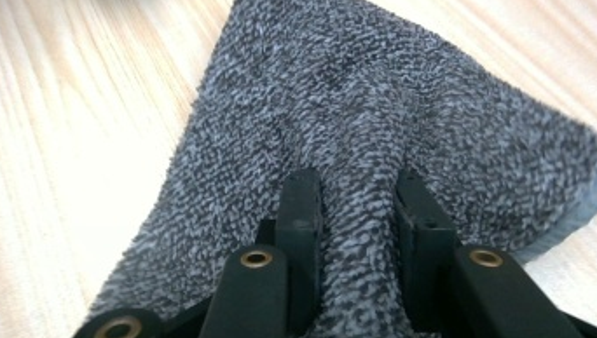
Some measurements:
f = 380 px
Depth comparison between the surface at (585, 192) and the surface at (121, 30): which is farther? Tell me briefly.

The surface at (121, 30), it's more distant.

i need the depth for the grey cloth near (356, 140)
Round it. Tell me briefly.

Depth: 4 inches.

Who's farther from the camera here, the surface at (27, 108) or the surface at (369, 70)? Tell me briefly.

I'd go with the surface at (27, 108).

